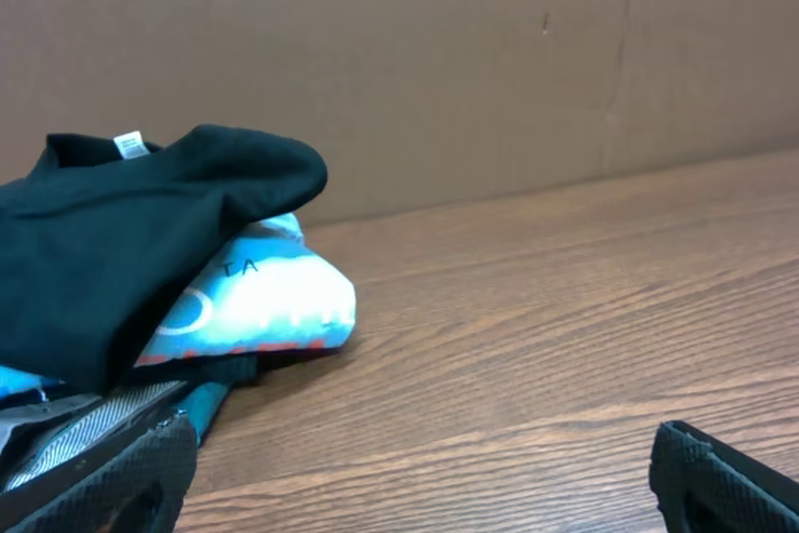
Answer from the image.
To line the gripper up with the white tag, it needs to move 9.3 inches left.
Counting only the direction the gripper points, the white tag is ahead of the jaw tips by 12.2 inches.
